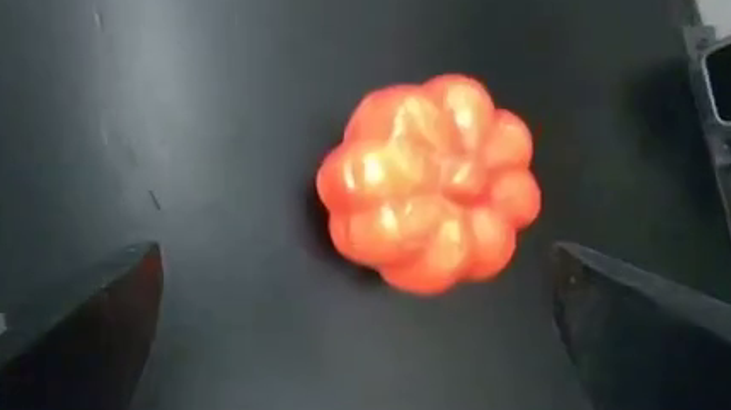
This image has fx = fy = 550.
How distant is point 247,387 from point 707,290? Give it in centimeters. 23.7
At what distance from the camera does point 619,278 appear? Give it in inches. 3.6
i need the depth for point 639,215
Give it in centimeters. 29.5
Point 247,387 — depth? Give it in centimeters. 21.7
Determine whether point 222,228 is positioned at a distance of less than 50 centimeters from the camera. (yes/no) Yes.
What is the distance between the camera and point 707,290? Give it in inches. 11.9
